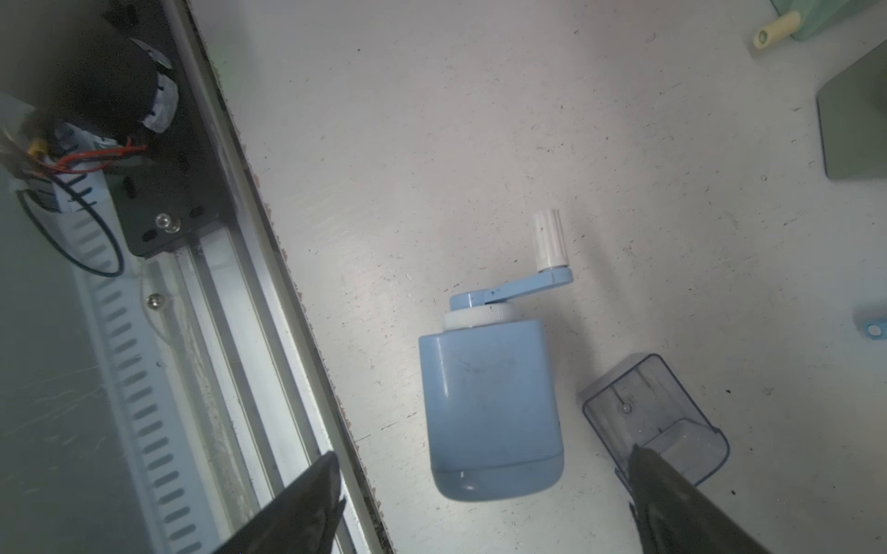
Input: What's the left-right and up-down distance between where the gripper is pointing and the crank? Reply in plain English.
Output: 26 millimeters right and 27 millimeters up in the end effector's frame.
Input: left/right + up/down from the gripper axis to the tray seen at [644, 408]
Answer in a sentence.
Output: The alignment correction needed for the tray seen at [644, 408] in gripper coordinates is 110 millimeters right and 61 millimeters down.
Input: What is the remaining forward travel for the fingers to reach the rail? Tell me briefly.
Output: Looks like 107 millimeters.
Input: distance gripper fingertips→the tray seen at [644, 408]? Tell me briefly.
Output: 148 millimeters in a straight line.
